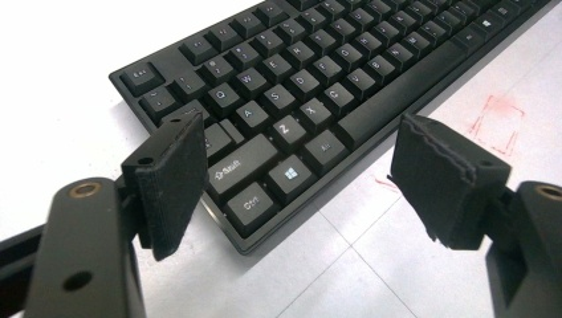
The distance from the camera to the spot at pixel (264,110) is 6 inches.
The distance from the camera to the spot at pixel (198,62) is 7 inches.
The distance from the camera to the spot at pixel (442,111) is 7 inches.
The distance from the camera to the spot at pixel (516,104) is 8 inches.
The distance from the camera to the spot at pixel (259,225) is 5 inches.
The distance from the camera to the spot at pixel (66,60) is 7 inches.
